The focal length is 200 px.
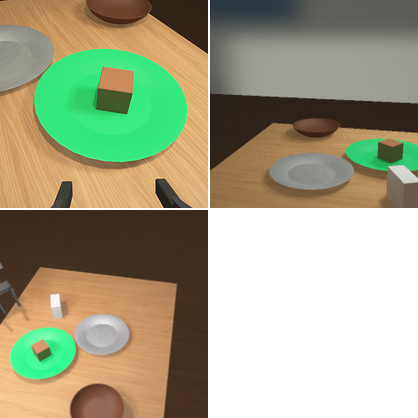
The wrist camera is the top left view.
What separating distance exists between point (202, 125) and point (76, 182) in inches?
8.83

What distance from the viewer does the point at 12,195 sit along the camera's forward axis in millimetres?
248

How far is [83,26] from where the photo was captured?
1.736 feet

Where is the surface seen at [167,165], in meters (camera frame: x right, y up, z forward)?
(0.090, -0.087, 0.291)

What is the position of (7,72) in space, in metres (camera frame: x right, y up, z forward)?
(-0.185, 0.059, 0.386)

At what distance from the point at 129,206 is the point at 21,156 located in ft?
0.519

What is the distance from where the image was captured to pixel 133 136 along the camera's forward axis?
30.9 centimetres

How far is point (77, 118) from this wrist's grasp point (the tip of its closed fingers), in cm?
18.7

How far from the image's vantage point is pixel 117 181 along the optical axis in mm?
270

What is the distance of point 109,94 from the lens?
0.311m

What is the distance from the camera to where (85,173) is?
274 mm

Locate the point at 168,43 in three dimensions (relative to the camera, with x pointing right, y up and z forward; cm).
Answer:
(16.0, 14.8, 50.6)

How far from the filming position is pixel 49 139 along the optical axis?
0.993 feet

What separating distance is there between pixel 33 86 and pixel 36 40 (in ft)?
0.439

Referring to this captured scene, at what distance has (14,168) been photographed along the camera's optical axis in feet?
0.885

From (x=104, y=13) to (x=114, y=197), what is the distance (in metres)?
0.492

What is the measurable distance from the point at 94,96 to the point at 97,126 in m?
0.065

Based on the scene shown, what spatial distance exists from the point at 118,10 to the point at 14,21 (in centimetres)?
29.0

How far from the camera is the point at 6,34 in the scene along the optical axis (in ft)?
1.511
